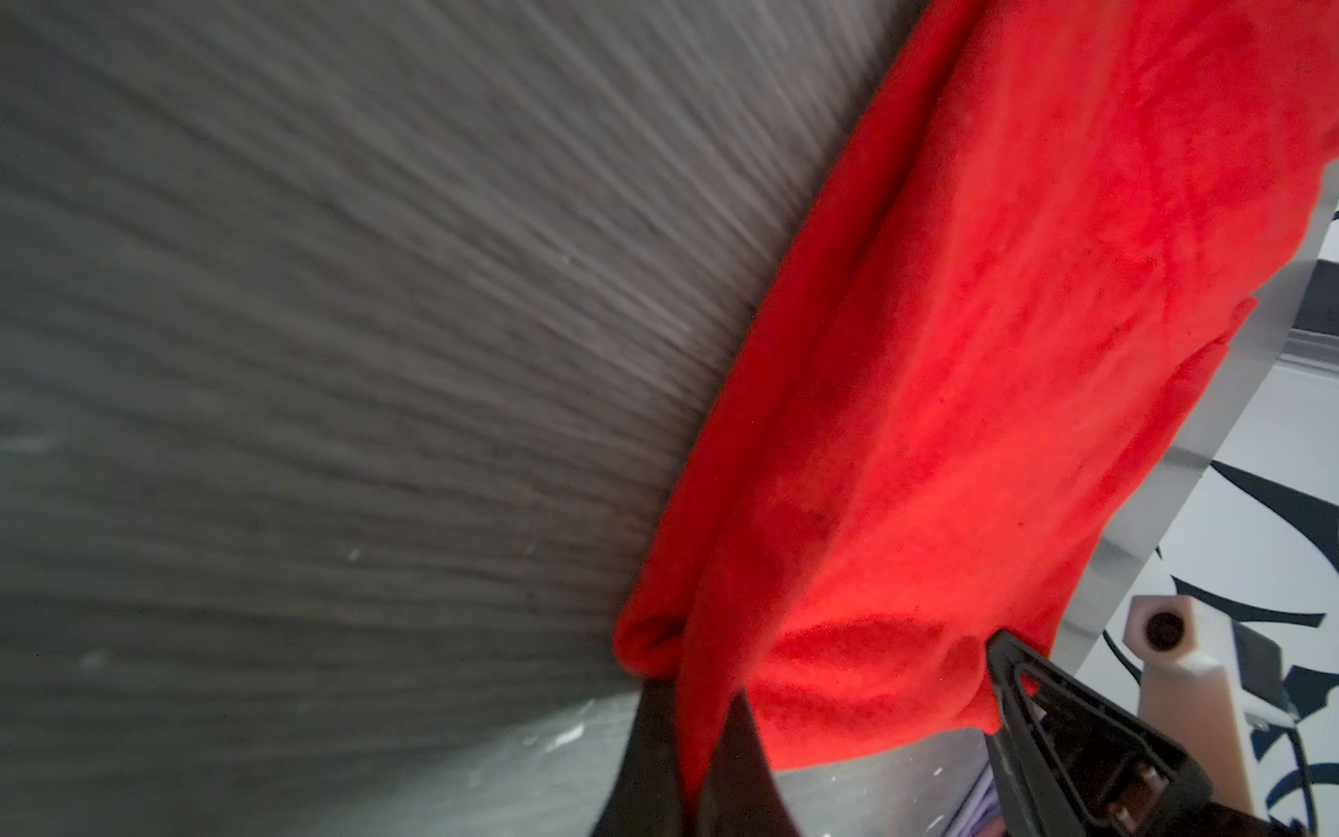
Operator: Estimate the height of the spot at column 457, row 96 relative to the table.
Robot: It's 0.0 cm up.
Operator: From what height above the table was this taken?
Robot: It's 5.5 cm up.
